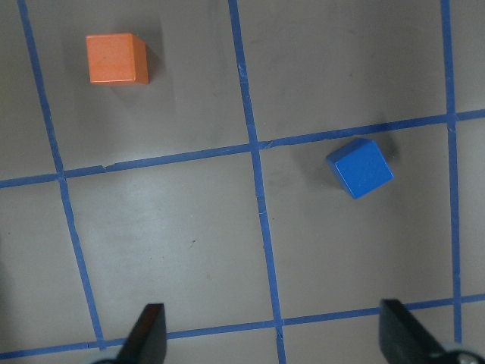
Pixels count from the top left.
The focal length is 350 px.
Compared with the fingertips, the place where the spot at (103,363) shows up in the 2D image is lower.
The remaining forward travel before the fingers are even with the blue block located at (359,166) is 229 millimeters.
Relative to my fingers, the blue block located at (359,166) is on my right.
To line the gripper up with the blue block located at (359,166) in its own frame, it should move 113 millimeters to the right and 50 millimeters up.
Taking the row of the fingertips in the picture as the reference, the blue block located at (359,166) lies above it.
